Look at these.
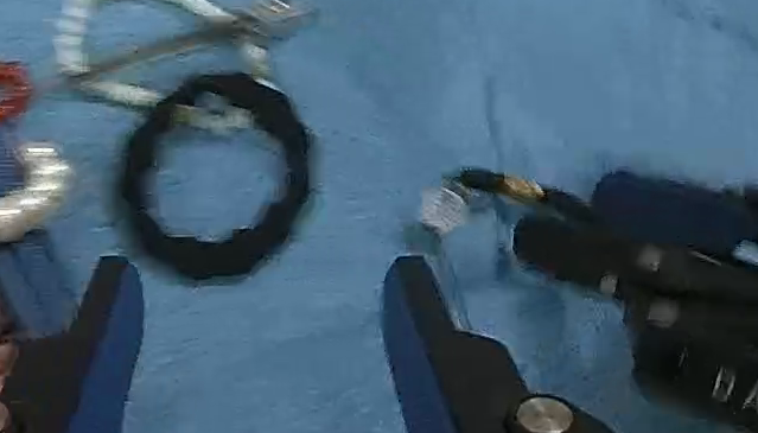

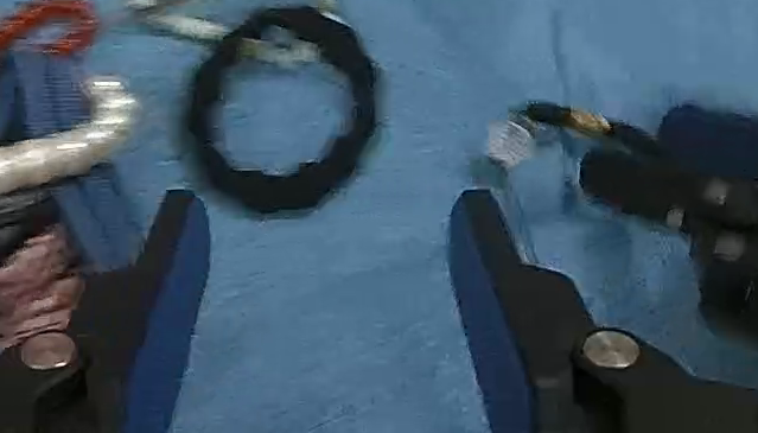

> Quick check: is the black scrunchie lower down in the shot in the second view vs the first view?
no
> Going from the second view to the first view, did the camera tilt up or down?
up
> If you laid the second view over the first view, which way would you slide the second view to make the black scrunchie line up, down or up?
down
